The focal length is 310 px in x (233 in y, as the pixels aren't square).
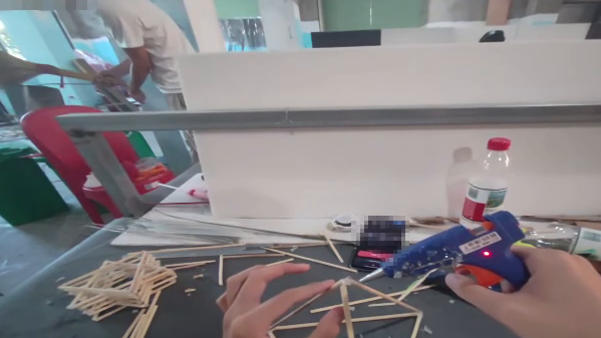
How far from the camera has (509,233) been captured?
0.20m

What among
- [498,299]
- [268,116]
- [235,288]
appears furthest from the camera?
[268,116]

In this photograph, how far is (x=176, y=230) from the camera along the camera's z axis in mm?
650

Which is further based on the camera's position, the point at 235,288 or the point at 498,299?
the point at 235,288

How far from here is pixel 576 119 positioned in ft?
1.72

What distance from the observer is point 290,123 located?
57.3cm

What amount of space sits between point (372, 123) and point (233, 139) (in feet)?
0.86

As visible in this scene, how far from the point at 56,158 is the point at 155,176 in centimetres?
41.2

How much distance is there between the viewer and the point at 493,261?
0.20 meters

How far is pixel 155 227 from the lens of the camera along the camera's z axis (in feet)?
2.19

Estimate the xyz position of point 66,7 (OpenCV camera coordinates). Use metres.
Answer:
(-4.790, -4.411, 8.163)

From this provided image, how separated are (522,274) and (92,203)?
7.045 feet

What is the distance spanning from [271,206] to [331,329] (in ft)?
1.44

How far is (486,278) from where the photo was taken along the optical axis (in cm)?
20.5

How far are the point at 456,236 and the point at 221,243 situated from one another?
478 mm

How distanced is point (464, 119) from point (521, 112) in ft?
0.33

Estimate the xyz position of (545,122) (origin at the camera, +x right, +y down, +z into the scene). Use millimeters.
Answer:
(443, -114, 528)

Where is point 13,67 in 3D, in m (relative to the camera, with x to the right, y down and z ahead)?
(-1.329, -0.609, 1.819)

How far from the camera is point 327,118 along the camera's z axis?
57.4 cm

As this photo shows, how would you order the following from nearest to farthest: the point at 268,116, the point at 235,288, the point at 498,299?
the point at 498,299, the point at 235,288, the point at 268,116

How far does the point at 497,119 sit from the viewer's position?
0.55m
